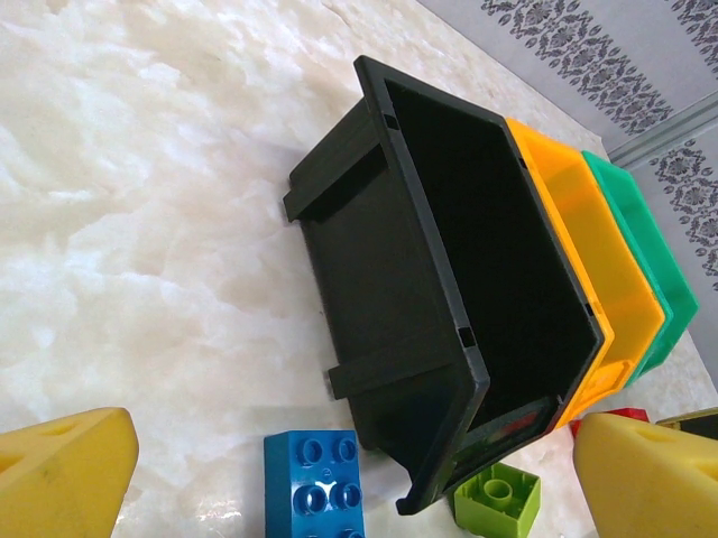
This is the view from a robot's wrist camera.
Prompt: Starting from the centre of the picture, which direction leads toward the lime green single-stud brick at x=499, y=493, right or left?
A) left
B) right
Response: B

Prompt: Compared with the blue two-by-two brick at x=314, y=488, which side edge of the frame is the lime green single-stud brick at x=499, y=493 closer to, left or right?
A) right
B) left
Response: A

